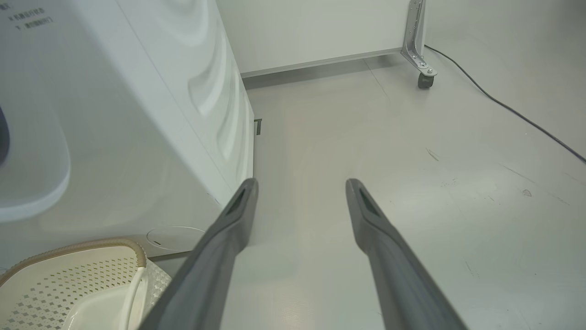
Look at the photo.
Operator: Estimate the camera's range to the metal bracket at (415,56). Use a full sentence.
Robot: Measured from the camera, the metal bracket at (415,56) is 69.5 cm away.
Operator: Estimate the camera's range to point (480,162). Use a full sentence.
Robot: Measured from the camera, point (480,162) is 47.3 cm away.
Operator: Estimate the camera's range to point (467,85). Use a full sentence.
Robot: Measured from the camera, point (467,85) is 65.6 cm away.
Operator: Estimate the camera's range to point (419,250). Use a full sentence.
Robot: Measured from the camera, point (419,250) is 37.6 cm away.
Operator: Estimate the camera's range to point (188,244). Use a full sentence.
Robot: Measured from the camera, point (188,244) is 38.1 cm away.
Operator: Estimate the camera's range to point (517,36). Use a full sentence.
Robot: Measured from the camera, point (517,36) is 81.7 cm away.
